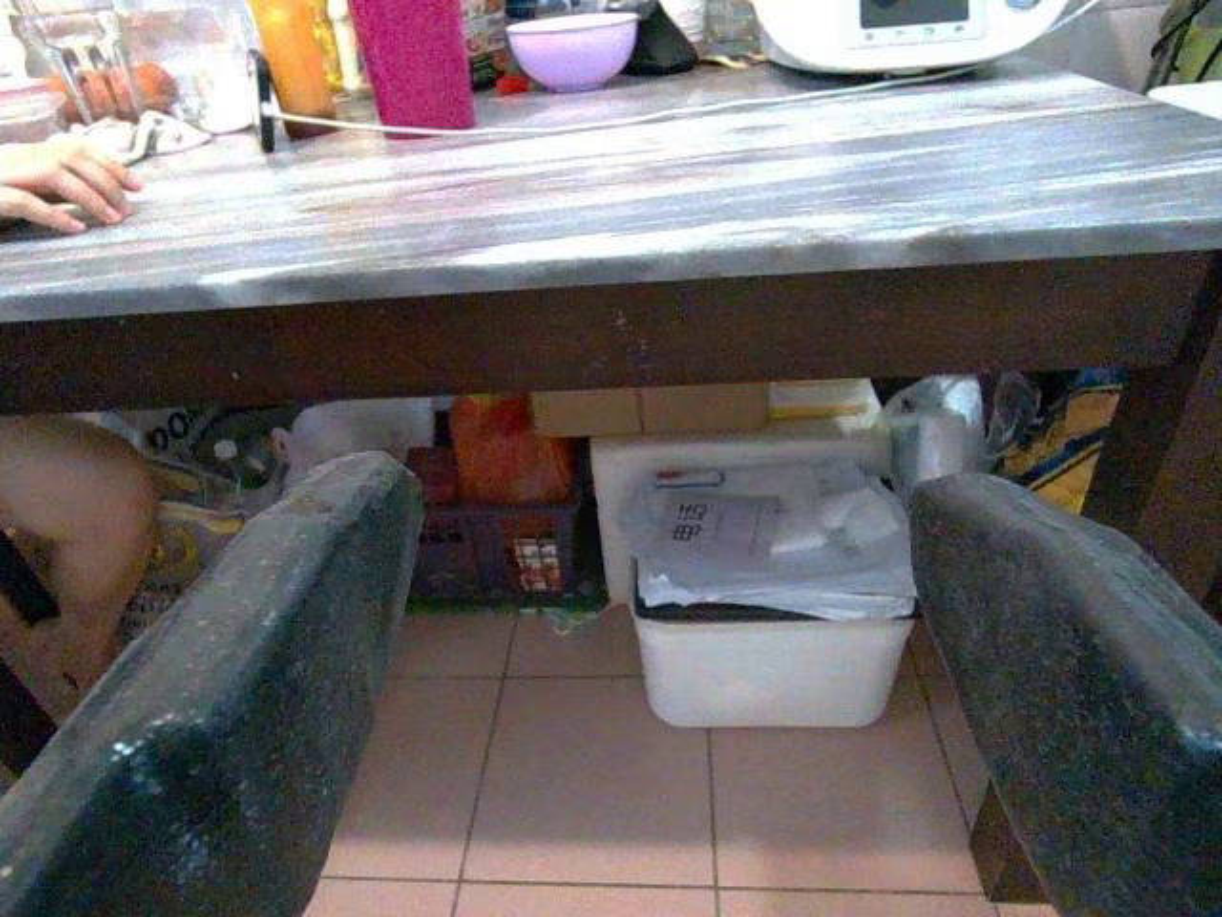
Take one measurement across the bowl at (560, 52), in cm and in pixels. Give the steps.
True size ≈ 11.9 cm
Edges: (512, 52), (631, 52)
Apparent size = 631 - 512 = 119 px
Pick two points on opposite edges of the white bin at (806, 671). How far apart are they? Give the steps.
True size ≈ 28.6 cm
Edges: (643, 670), (895, 673)
Apparent size = √((895 - 643)² + (673 - 670)²) = 252 px
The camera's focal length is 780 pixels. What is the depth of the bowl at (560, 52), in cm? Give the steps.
Distance = focal length × true size / apparent size = 780 × 11.9 / 119 = 78.0 cm
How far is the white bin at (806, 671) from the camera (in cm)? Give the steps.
Distance = focal length × true size / apparent size = 780 × 28.6 / 252 = 88.5 cm
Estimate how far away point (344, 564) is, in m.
0.075
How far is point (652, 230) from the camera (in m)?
0.394
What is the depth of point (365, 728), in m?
0.082
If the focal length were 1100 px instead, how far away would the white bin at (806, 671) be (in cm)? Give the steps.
Distance = focal length × true size / apparent size = 1100 × 28.6 / 252 = 124.8 cm
